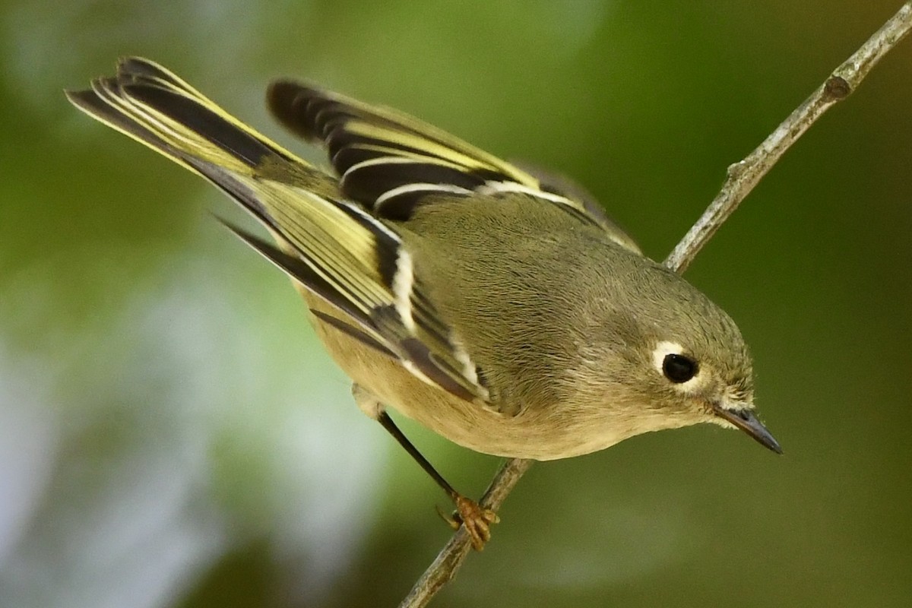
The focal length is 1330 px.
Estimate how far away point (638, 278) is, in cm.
16.5
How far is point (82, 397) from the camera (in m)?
0.242
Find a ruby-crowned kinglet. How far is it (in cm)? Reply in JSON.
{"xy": [455, 277], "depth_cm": 17.0}
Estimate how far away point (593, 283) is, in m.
0.168
